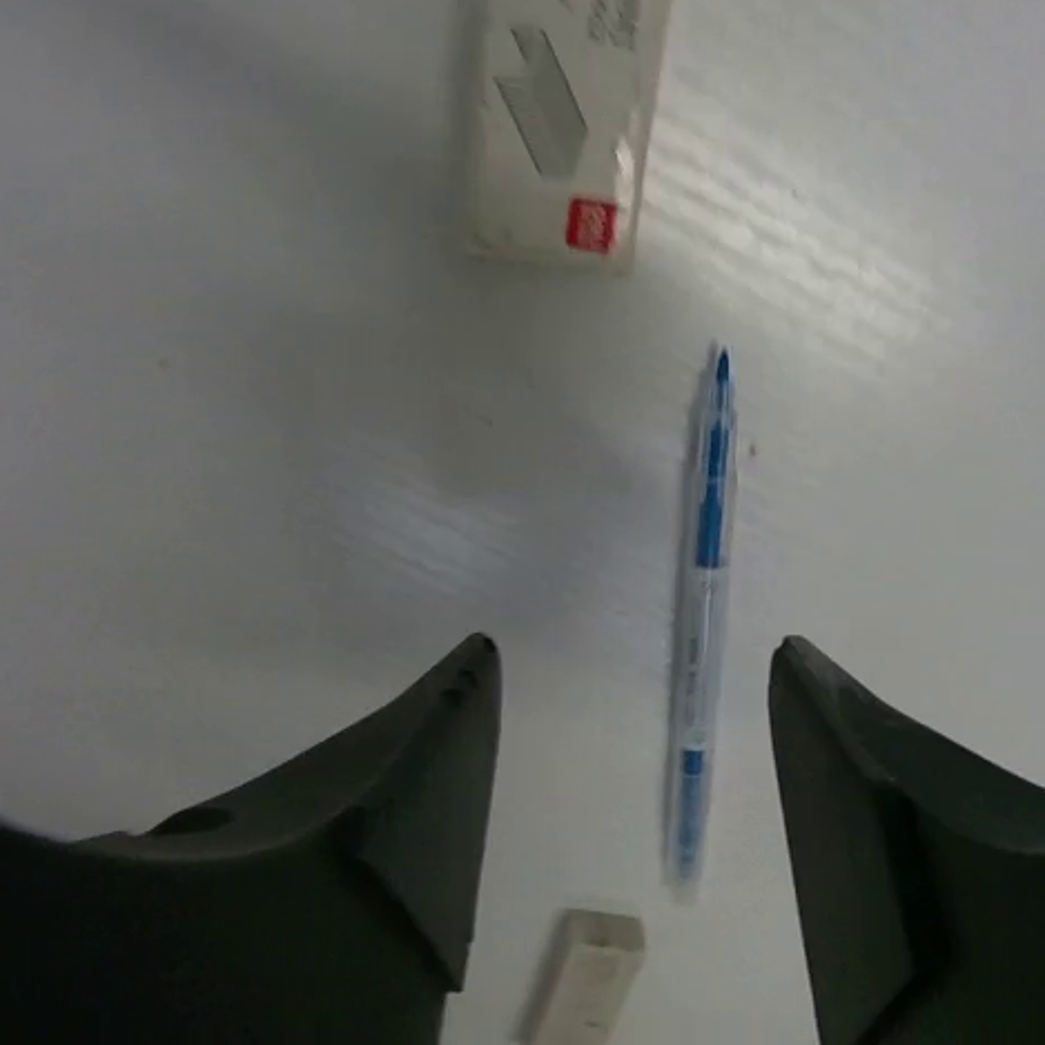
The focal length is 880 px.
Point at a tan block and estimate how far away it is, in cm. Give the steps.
Location: (584, 974)
Edges: (550, 972), (625, 993)
Size in pixels = √((625 − 550)² + (993 − 972)²) = 78 px
Physical size ≈ 2.2 cm
Depth = focal length × physical size / size in pixels = 880 × 2.2 / 78 = 24.8 cm
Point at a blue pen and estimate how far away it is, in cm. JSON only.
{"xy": [700, 580], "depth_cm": 19.8}
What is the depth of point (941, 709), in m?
0.221
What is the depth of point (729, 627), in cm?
20.4
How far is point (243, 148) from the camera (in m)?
0.153
